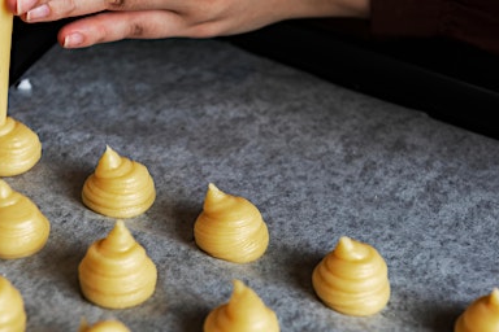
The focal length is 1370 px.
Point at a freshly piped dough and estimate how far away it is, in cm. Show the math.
Location: (117, 271)
Edges: (117, 221), (118, 308)
Apparent size = √((118 - 117)² + (308 - 221)²) = 87 px
True size ≈ 4.2 cm
Depth = focal length × true size / apparent size = 1370 × 4.2 / 87 = 66.1 cm
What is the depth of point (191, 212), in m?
0.722
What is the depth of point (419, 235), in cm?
71.1
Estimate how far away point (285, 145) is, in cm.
77.0
